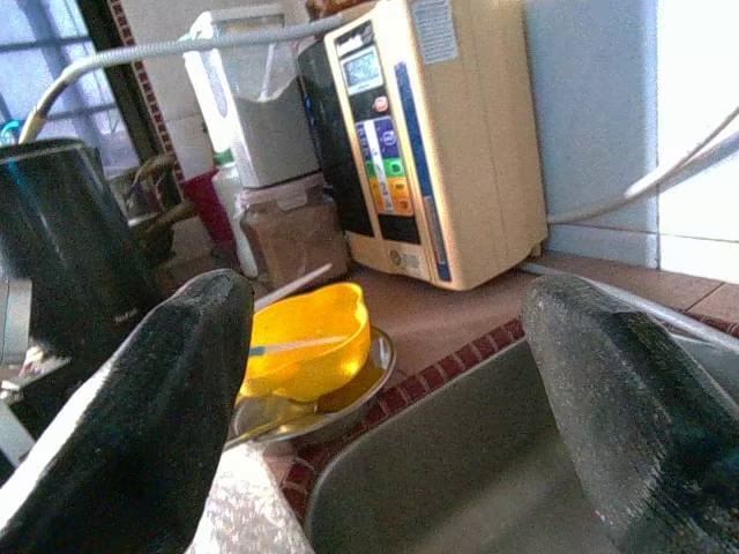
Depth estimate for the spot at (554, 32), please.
about 44.4 centimeters
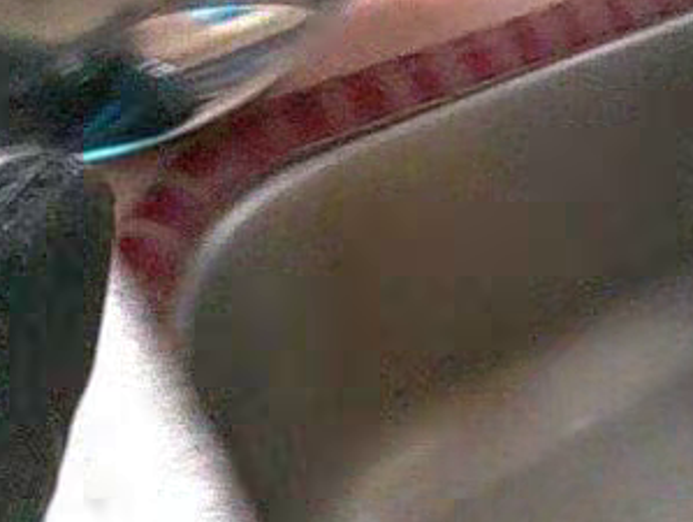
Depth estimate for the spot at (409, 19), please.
about 30.7 centimeters
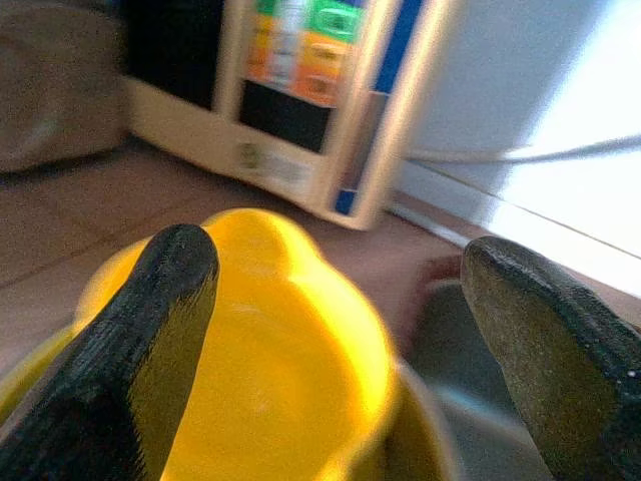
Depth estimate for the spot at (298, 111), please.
about 26.5 centimeters
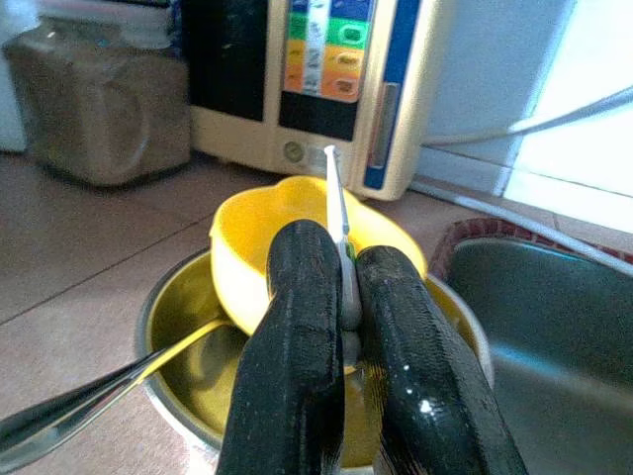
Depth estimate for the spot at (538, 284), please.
about 39.1 centimeters
